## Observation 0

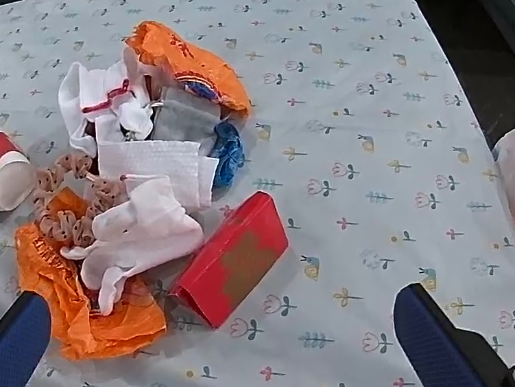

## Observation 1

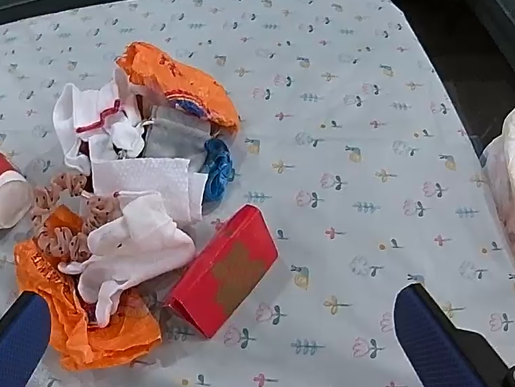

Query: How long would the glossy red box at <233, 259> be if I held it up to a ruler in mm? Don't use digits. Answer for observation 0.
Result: Ninety-five millimetres
